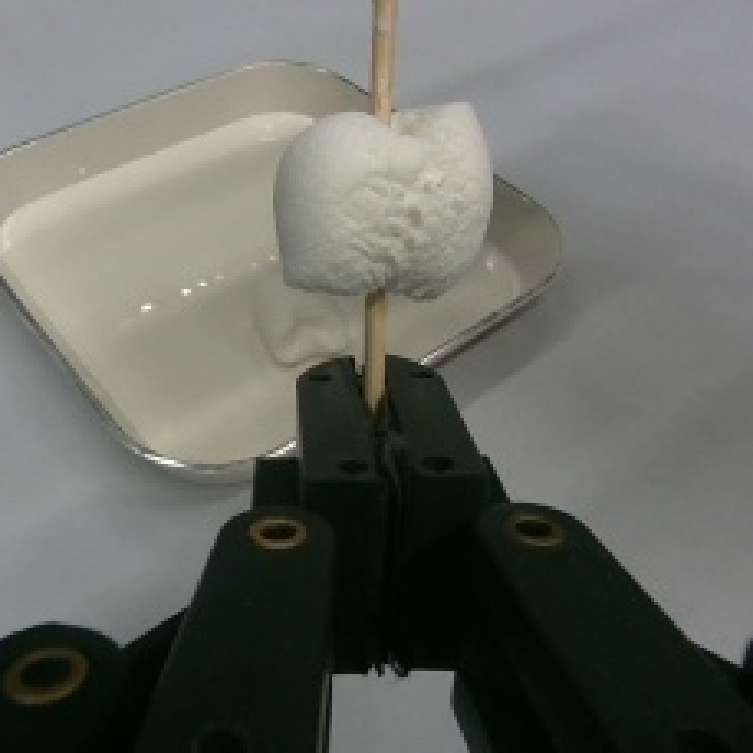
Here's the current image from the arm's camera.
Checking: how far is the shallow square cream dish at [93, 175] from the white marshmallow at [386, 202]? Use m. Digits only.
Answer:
0.186
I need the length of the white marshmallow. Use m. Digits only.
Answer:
0.032
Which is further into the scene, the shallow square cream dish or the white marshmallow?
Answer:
shallow square cream dish
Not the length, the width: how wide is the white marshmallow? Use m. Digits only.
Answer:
0.023
